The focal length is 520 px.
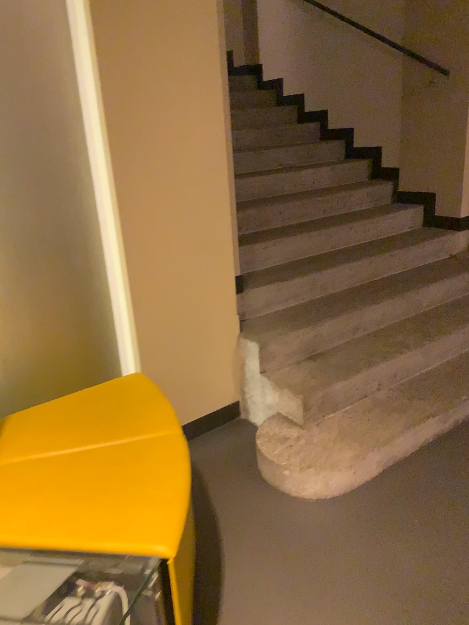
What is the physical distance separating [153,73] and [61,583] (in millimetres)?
1748

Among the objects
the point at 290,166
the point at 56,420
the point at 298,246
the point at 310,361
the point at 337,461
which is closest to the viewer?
the point at 56,420

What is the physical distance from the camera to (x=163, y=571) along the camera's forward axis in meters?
1.25

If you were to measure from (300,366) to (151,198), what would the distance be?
106cm

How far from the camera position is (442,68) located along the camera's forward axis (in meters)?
3.49

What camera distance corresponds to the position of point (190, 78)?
2.11 m

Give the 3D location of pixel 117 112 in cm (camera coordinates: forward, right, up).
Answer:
(196, -44, 73)

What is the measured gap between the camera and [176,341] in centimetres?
237

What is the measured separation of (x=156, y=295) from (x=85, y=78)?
35.5 inches

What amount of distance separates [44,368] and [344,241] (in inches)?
82.5

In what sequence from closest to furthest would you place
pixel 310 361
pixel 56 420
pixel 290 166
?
pixel 56 420, pixel 310 361, pixel 290 166

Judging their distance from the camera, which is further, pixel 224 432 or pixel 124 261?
pixel 224 432

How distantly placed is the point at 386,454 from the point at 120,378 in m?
1.15

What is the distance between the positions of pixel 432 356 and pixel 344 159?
7.03ft

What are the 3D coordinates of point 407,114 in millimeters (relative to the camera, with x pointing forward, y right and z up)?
(3838, 1289, 1411)

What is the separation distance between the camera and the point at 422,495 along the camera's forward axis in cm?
205

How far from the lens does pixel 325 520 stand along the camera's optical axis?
1958 millimetres

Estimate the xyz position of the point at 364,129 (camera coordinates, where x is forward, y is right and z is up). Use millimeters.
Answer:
(4273, 1073, 1450)

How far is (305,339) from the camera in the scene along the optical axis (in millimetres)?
2617

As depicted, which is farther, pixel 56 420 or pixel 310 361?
pixel 310 361

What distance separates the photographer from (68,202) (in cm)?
207

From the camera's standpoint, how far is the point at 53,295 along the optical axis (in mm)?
2119

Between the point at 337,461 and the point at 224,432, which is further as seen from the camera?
the point at 224,432
